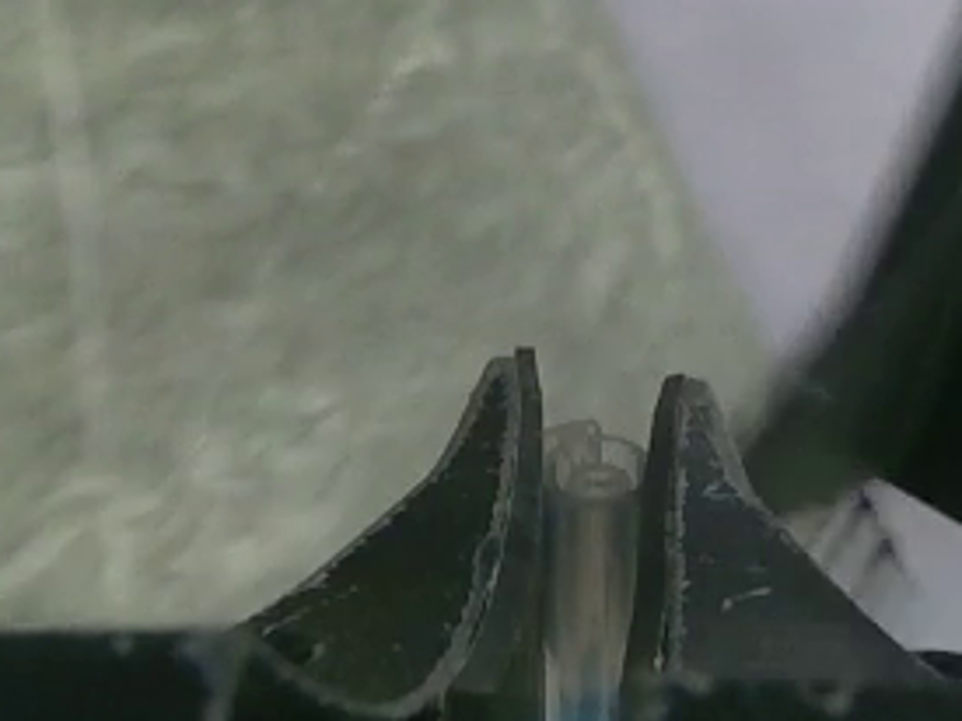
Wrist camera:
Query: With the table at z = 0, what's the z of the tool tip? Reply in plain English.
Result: I'd estimate 26.9 centimeters.
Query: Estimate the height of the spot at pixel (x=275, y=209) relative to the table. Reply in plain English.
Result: Its height is 0.0 centimeters.
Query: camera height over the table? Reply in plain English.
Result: The camera is at 34.6 centimeters.
